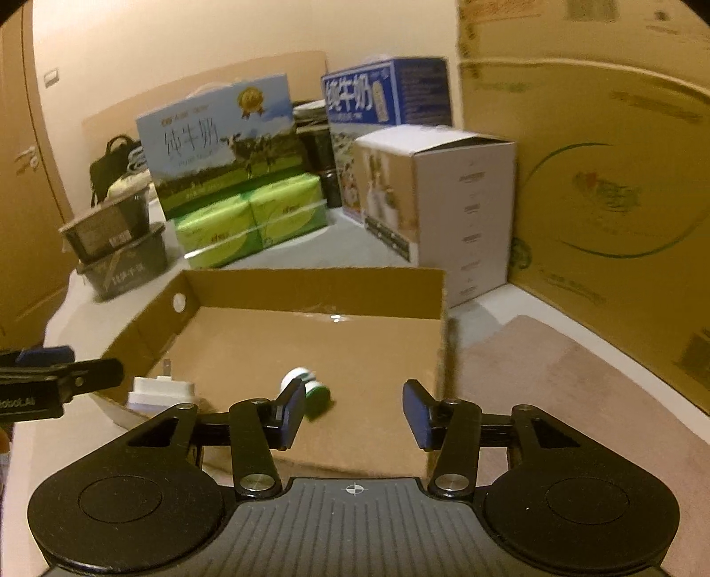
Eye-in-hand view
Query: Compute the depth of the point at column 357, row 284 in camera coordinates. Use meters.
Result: 0.350 meters.
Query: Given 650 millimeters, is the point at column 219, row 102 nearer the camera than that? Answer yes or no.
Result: yes
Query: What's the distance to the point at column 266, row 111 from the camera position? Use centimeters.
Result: Roughly 49.4 centimeters from the viewpoint.
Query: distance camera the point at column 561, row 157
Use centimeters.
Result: I'd say 25.3 centimeters.
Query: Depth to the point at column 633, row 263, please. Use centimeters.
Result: Somewhere near 22.6 centimeters.
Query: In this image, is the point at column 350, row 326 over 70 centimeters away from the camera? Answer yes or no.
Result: no
